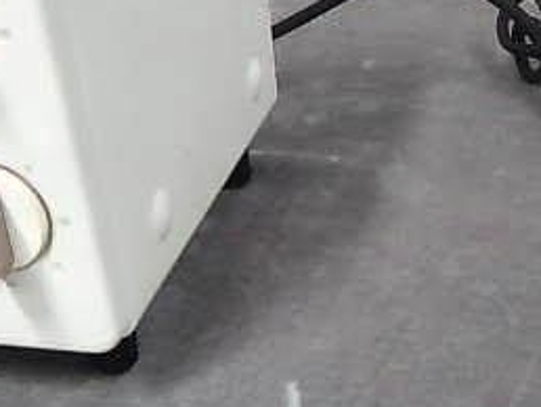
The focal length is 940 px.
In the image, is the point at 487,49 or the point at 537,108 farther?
the point at 487,49

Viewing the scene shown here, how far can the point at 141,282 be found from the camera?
0.32 metres

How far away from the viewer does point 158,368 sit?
345 mm

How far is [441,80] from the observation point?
555 millimetres

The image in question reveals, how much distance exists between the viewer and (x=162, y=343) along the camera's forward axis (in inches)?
14.08

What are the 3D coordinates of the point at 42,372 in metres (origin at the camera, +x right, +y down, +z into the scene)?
(-0.084, 0.062, 0.348)

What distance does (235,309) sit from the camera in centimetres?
37.3

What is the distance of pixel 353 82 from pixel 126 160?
285mm

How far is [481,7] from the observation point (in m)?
0.66

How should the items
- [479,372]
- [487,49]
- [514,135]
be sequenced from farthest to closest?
1. [487,49]
2. [514,135]
3. [479,372]

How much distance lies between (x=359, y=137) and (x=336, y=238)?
3.97 inches

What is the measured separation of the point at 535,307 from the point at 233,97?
6.00 inches

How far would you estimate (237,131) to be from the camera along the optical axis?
1.362ft

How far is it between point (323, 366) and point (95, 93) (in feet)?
0.42

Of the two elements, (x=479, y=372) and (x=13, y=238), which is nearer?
(x=13, y=238)

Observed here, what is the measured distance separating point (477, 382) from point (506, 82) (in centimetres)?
26.7

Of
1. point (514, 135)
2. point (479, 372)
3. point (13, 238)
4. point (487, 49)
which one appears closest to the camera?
point (13, 238)

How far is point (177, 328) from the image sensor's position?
365 mm

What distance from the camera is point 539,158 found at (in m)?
0.46

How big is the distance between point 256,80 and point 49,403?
179 mm

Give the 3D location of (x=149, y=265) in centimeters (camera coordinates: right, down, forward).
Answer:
(-4.2, 2.2, 32.7)

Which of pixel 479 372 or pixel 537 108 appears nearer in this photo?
pixel 479 372

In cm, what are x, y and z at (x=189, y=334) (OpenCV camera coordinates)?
(-3.1, 5.0, 36.0)
